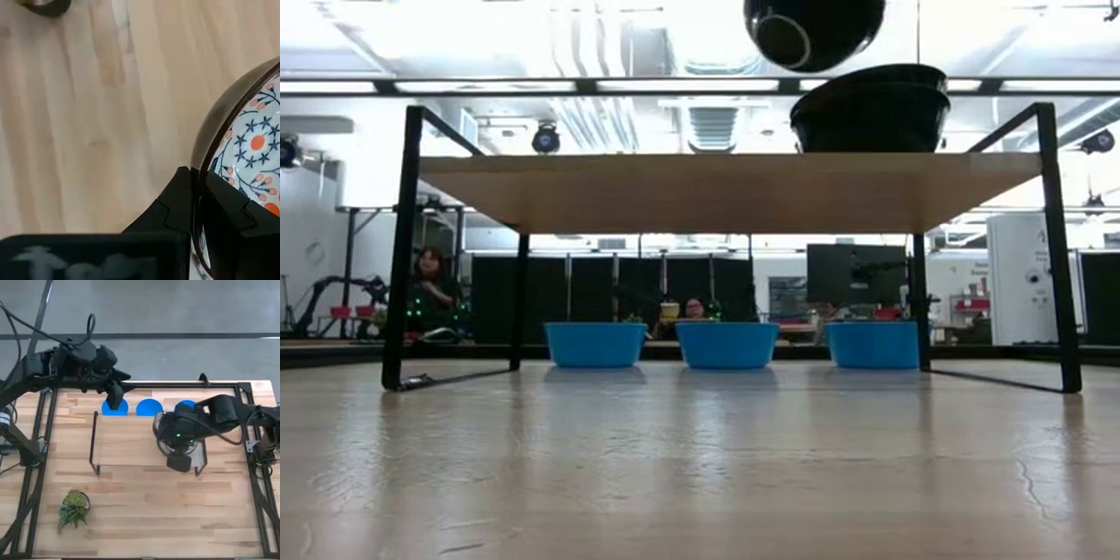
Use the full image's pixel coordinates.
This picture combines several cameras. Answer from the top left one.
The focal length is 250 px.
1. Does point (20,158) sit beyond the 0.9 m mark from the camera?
No.
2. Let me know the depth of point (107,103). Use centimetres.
43.0 cm.
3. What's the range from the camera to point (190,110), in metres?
0.263 m.
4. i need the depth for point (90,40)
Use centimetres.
44.4 cm.
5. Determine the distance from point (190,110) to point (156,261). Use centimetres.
23.7 cm.
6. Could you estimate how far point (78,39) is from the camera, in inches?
17.6 in.
